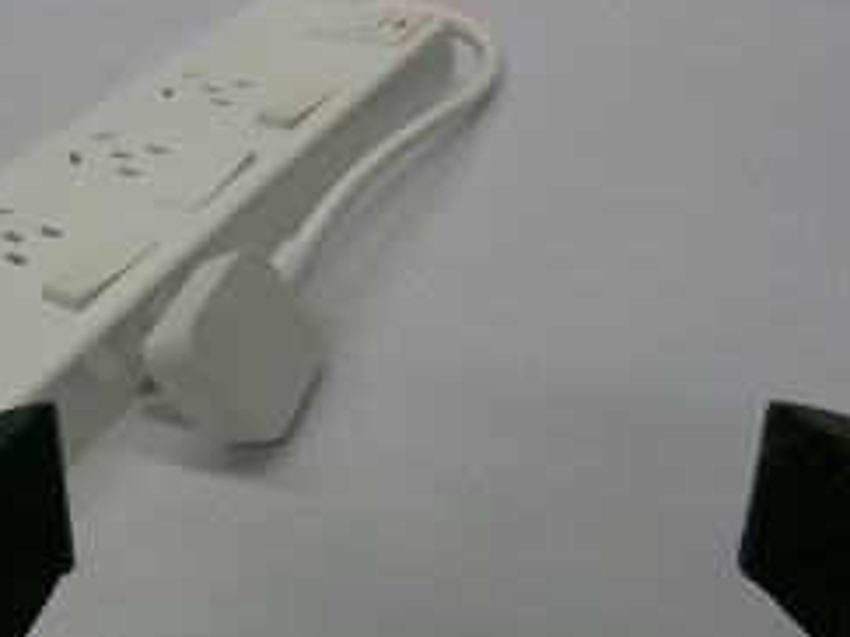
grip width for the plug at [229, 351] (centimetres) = 3.7
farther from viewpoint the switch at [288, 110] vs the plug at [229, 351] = switch
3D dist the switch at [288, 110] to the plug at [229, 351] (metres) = 0.103
